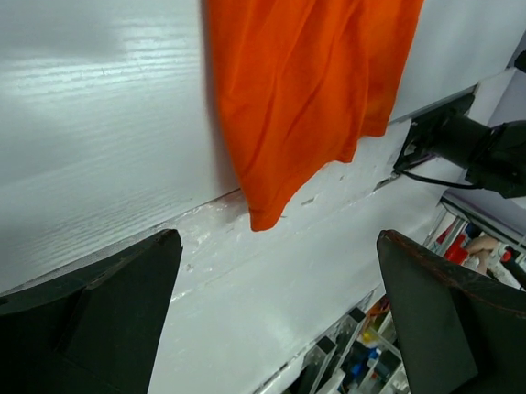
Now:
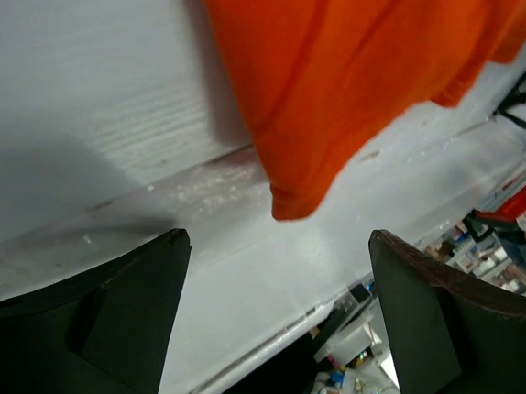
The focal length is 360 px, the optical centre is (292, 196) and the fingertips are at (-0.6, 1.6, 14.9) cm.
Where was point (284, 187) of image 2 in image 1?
[257, 208]
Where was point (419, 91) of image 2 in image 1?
[325, 154]
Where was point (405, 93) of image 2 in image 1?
[317, 155]
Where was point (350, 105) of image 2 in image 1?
[288, 163]
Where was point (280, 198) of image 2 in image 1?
[255, 215]
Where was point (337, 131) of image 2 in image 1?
[282, 177]
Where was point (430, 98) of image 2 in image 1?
[335, 158]
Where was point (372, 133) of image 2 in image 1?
[303, 179]
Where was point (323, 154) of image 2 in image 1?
[277, 189]
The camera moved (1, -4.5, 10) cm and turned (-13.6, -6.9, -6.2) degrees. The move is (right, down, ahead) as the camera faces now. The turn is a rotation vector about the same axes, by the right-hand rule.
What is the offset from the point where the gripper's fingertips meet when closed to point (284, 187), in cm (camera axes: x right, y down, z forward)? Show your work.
Same point in image 1: (257, 208)
Lens distortion: small
Without the rotation = (257, 208) rotated by (13.6, 6.9, 6.2) degrees = (304, 120)
Disparity in y = 120 - 187 = -67 px
Pixels from centre = 120 - 196 = -76 px
Depth = (focal length × move down - pixels from centre × move ahead) / disparity = (360 × (-4.5) - (-76) × 10) / (-67) = (-1620 - (-760)) / (-67) = -860 / (-67) = 12.8 cm
Right of the camera = (x - centre x) × depth / focal length = (284 - 292) × 12.8 / 360 = -0.3 cm
Down from the camera = (y - centre y) × depth / focal length = (187 - 196) × 12.8 / 360 = -0.3 cm
Offset = (right, down, depth) - fingertips = (-0.3, -0.3, 12.8) - (-0.6, 1.6, 14.9) = (0.3, -1.9, -2.1) cm
Would closing now pinch that exact spot? no
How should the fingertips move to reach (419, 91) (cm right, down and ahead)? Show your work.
Same point in image 1: (325, 154)
Lens distortion: small
Without the rotation = (325, 154) rotated by (13.6, 6.9, 6.2) degrees = (382, 68)
Disparity in x = 382 - 419 = -37 px
Pixels from centre = 382 - 292 = 90 px
Depth = (focal length × move right - pixels from centre × move ahead) / disparity = (360 × 1 - 90 × 10) / (-37) = (360 - 900) / (-37) = -540 / (-37) = 14.6 cm
Right of the camera = (x - centre x) × depth / focal length = (419 - 292) × 14.6 / 360 = 5.2 cm
Down from the camera = (y - centre y) × depth / focal length = (91 - 196) × 14.6 / 360 = -4.3 cm
Offset = (right, down, depth) - fingertips = (5.2, -4.3, 14.6) - (-0.6, 1.6, 14.9) = (5.8, -5.9, -0.3) cm
Would closing now pinch that exact spot? no
